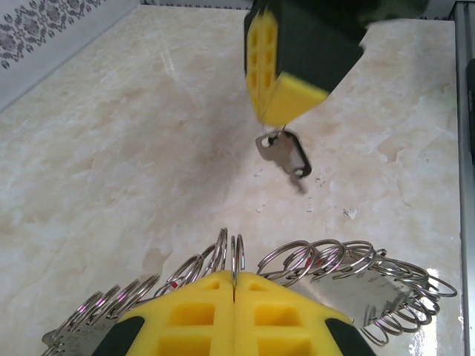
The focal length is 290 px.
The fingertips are 187 mm off the counter.
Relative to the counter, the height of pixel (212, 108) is 0 mm.
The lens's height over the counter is 281 mm.
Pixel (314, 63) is 190 mm above the counter.
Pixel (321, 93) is 175 mm above the counter.
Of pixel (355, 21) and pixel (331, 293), pixel (355, 21) is higher.
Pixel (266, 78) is 180 mm above the counter.
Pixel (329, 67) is 186 mm above the counter.
